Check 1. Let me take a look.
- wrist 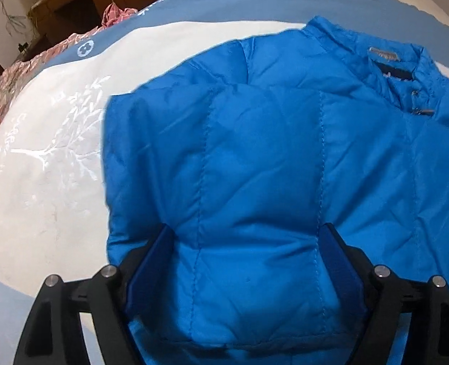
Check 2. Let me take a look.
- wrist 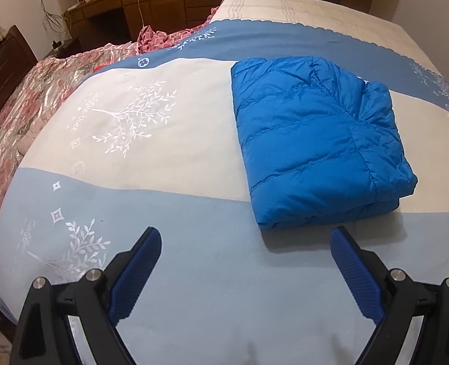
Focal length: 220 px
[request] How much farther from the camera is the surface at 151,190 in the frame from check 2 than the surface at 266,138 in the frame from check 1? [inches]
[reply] 8.7 inches
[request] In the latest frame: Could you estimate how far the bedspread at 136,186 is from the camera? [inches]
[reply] 13.5 inches
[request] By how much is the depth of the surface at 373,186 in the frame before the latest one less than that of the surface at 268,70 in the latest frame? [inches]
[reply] 8.8 inches
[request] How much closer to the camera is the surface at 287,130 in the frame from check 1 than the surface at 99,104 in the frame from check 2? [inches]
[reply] 12.3 inches
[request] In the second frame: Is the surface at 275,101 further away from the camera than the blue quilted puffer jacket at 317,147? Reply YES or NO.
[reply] YES
